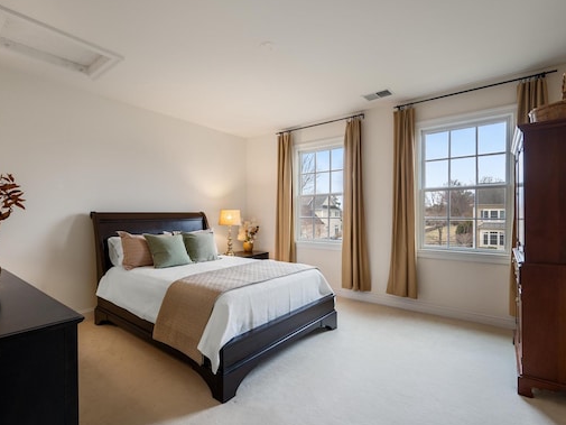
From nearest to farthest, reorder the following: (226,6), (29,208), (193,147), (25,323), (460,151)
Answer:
1. (25,323)
2. (226,6)
3. (29,208)
4. (460,151)
5. (193,147)

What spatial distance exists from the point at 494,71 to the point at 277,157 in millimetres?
3063

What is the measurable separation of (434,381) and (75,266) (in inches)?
146

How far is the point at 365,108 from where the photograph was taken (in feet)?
14.1

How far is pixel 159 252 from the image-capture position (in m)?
3.22

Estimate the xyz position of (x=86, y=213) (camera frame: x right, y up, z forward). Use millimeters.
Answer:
(-2338, -11, 3455)

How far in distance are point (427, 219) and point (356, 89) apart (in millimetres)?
1869

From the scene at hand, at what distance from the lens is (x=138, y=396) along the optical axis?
6.75 feet

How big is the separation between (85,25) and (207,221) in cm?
304

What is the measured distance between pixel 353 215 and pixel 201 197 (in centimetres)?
237

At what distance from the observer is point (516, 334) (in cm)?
288

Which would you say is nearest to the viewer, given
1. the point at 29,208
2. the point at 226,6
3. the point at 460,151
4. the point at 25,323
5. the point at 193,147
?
the point at 25,323

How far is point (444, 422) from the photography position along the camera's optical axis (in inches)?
76.8

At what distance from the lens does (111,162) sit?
3.68m

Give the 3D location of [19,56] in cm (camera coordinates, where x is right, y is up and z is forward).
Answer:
(-244, 145, 261)

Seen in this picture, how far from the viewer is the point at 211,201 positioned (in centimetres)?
500

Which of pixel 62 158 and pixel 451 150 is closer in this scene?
pixel 62 158

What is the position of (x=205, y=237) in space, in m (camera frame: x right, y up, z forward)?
(-0.99, -0.31, 3.80)

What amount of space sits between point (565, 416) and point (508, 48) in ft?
9.33

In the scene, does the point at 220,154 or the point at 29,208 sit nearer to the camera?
the point at 29,208

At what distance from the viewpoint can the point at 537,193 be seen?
2.17 metres

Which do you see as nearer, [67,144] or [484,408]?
[484,408]

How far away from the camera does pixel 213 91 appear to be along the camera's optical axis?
11.6ft
